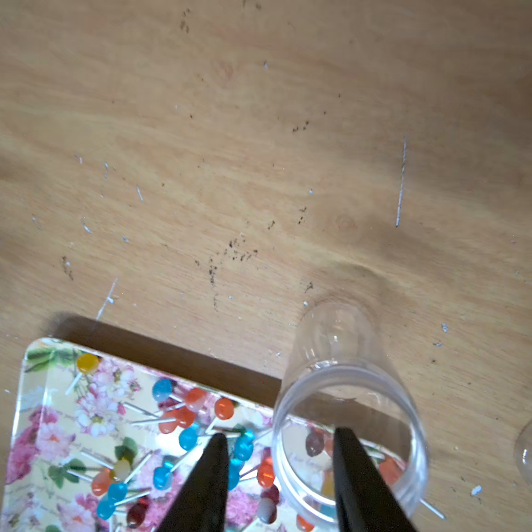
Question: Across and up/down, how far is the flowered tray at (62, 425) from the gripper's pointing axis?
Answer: Left 17.4 cm and down 12.7 cm.

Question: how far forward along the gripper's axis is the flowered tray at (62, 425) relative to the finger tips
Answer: 10.8 cm.

